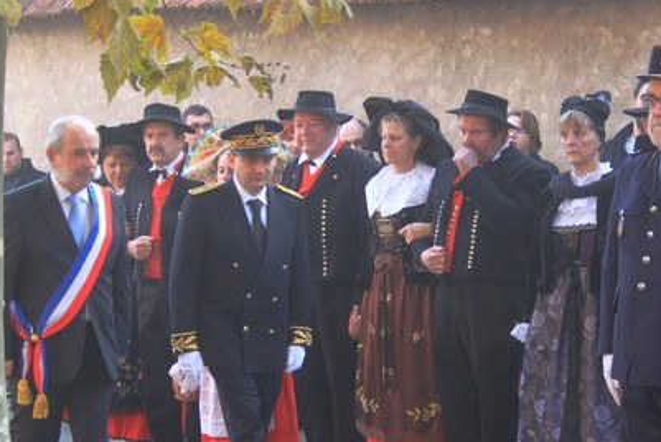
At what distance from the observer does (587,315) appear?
30.6ft

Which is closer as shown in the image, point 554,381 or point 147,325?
point 554,381

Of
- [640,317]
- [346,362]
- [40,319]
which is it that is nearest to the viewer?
[640,317]

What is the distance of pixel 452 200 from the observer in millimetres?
10053

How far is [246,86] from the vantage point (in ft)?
52.3

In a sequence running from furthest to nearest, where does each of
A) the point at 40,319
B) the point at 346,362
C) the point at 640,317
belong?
the point at 346,362 > the point at 40,319 > the point at 640,317

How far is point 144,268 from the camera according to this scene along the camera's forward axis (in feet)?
38.4

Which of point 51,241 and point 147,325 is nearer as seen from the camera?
point 51,241

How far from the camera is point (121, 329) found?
9.28 m

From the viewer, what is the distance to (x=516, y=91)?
13.7 meters

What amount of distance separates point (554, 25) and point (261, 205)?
450cm

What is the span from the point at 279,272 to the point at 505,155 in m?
1.44

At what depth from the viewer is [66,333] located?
885 cm

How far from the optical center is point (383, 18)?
14613 millimetres

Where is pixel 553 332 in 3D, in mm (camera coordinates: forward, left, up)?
(9451, -1050, -525)

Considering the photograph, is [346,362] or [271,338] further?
[346,362]

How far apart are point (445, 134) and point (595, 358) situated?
5.21m

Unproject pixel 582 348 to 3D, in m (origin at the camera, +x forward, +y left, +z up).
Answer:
(9.37, -1.18, -0.60)

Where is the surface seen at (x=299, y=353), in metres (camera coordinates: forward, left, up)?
(9.42, 0.15, -0.62)

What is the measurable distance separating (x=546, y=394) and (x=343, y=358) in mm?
1795

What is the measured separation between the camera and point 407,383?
10.4 metres

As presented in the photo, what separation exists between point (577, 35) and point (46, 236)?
17.6 ft

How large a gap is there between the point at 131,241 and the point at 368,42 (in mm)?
3653
